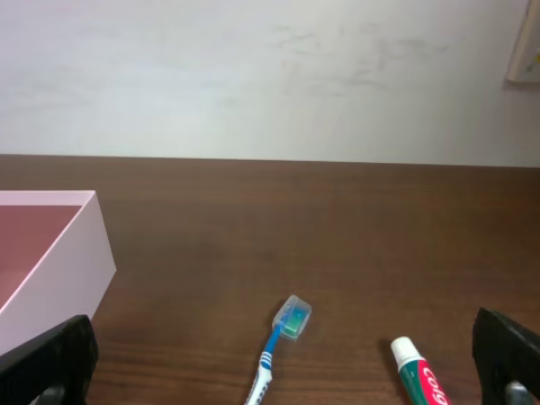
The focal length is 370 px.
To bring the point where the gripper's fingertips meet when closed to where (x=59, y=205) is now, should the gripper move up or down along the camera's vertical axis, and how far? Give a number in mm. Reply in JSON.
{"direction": "up", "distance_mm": 32}

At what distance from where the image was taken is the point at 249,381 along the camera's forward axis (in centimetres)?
27.1

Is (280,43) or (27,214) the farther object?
(280,43)

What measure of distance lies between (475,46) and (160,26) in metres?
0.46

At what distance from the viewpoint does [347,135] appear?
61.0cm

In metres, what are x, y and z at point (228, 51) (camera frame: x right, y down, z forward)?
(-0.062, -0.229, 0.551)

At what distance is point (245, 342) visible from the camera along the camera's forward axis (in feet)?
0.99

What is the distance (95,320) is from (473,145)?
1.984 ft

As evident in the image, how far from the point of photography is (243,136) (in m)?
0.62

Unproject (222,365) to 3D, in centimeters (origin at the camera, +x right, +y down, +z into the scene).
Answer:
(-3.7, 12.6, 28.3)

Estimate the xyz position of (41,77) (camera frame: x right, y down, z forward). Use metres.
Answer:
(-0.367, -0.201, 0.579)

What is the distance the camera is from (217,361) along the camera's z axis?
0.28 metres

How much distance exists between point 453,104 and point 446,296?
0.35 m

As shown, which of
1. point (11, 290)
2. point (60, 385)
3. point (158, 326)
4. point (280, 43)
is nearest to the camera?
point (60, 385)

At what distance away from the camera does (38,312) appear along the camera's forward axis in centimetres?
23.8

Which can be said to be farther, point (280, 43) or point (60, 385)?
point (280, 43)

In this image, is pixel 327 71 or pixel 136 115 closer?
pixel 327 71

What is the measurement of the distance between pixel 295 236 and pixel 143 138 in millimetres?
348

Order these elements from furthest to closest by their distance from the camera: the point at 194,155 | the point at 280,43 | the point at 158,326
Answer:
the point at 194,155 > the point at 280,43 > the point at 158,326

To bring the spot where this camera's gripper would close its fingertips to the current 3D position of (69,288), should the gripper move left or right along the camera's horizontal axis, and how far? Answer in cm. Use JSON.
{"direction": "left", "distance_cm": 15.4}

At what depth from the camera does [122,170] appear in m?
0.59

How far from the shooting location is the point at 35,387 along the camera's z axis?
68mm

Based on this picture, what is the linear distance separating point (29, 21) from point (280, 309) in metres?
0.56

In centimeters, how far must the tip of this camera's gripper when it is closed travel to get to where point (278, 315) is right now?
22.1

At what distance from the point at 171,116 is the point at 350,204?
12.83 inches

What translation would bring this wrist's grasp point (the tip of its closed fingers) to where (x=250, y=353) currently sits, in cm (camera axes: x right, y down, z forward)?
(-1.6, 8.7, 19.7)

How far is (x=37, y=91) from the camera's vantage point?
0.59m
